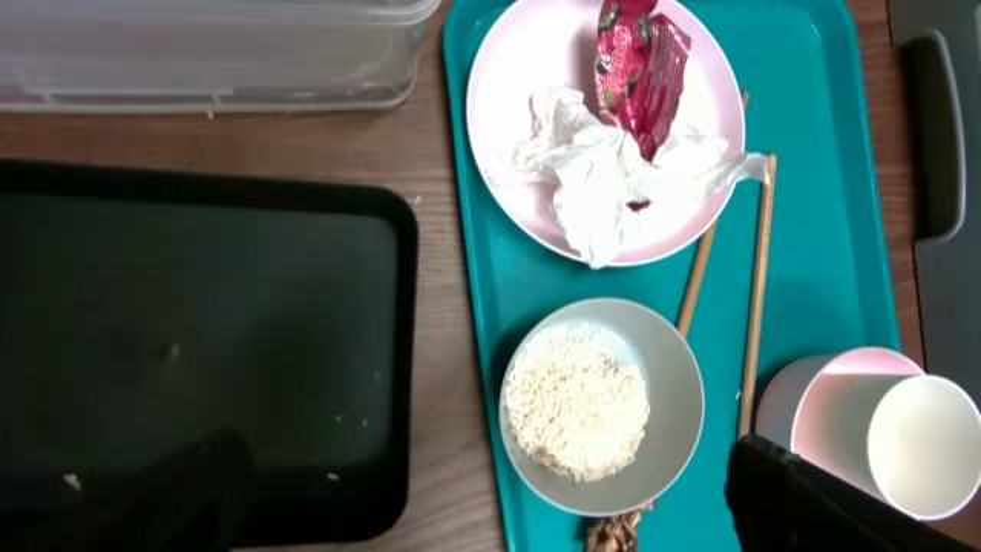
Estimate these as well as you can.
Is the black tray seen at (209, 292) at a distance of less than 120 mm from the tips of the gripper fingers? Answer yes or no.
no
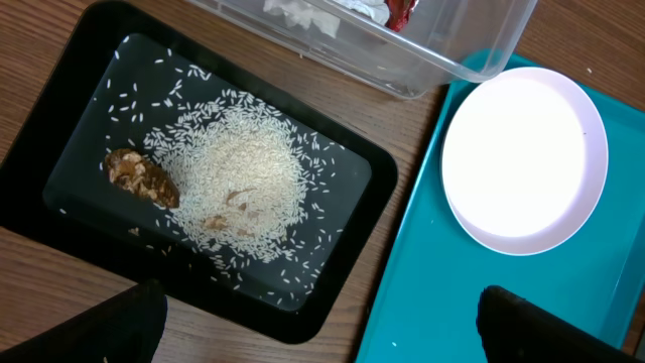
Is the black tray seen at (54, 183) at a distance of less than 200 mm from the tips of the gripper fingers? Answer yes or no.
no
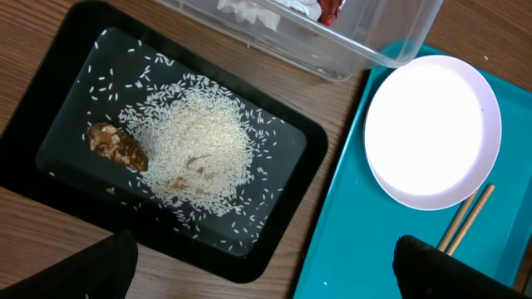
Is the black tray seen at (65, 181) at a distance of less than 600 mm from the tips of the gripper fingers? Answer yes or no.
yes
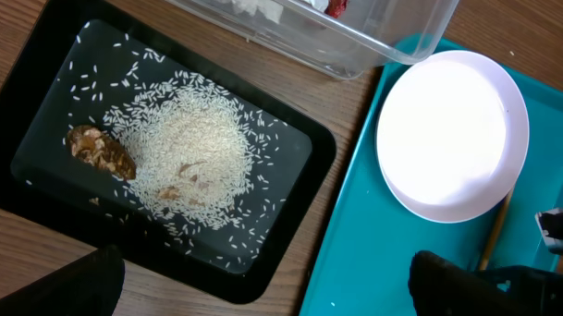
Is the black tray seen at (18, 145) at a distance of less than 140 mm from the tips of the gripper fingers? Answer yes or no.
no
